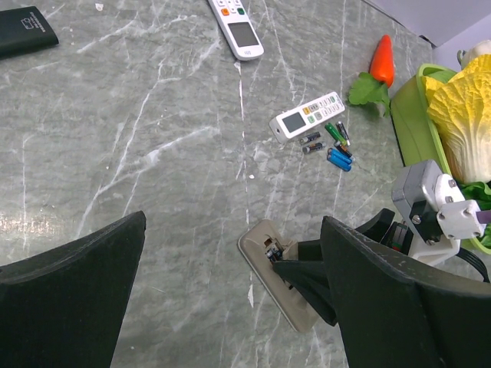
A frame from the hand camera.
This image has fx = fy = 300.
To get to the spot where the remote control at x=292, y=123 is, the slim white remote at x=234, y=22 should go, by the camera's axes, 7.9 cm to the right, 13.5 cm down and 0.6 cm forward.
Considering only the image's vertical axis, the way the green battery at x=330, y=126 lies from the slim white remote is down.
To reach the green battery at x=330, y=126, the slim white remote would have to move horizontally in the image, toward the right.
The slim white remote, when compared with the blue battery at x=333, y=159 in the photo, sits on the left.
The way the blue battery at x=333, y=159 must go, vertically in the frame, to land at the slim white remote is up.
